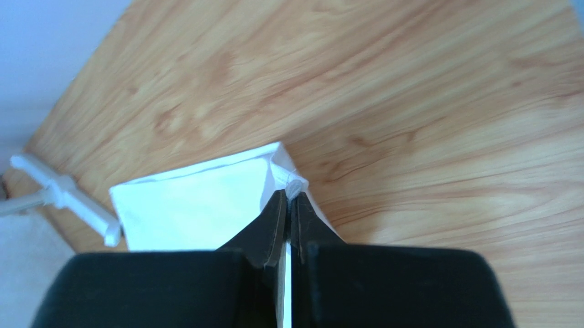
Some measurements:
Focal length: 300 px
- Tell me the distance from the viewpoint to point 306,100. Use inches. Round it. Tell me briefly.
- Depth: 10 inches.
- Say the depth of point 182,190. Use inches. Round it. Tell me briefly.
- Roughly 14 inches.
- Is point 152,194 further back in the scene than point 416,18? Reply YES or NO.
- YES
